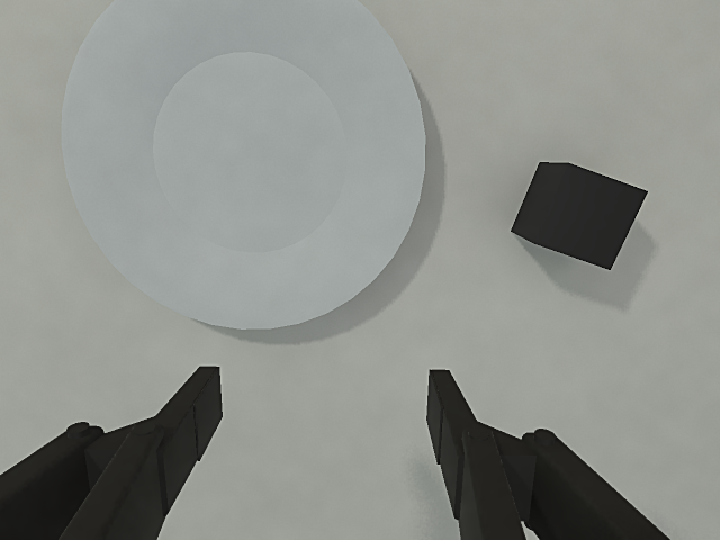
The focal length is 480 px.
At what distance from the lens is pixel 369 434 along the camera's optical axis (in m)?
0.28

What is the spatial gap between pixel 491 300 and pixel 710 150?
0.13 m

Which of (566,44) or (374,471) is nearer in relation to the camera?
(566,44)

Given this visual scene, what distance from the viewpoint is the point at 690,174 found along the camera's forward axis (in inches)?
9.44

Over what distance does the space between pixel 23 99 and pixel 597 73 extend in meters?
0.28

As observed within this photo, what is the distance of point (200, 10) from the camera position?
21.8cm

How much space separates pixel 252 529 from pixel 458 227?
22.0 centimetres

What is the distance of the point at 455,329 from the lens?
26.1 cm

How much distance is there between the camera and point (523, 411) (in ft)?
0.89

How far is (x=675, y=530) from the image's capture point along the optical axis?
0.939 ft

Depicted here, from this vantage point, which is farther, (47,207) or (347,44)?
(47,207)

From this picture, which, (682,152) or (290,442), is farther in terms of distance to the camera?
(290,442)

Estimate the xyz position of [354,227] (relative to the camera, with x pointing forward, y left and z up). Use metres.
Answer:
(0.240, 0.003, 0.021)

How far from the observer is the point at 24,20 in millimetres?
232

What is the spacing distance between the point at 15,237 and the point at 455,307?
0.784ft

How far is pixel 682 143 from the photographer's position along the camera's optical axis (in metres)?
0.24

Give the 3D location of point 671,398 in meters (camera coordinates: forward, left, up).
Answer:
(0.267, -0.173, -0.072)
